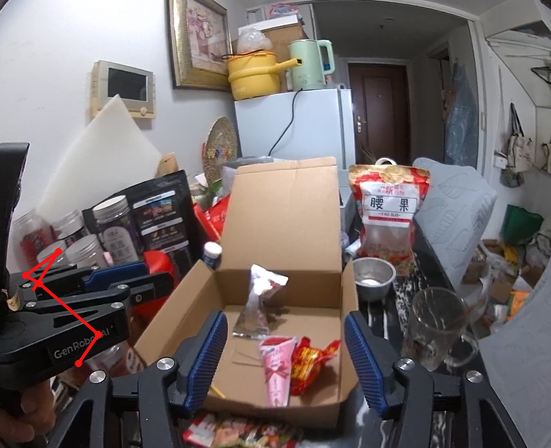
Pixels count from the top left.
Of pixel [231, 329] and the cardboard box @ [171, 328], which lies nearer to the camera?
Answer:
the cardboard box @ [171, 328]
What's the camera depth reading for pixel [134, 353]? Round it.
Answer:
32 centimeters
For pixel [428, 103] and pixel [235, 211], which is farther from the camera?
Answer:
pixel [428, 103]
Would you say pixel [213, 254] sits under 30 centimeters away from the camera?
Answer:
no
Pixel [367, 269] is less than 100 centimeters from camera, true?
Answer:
yes
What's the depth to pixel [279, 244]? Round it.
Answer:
45 centimeters
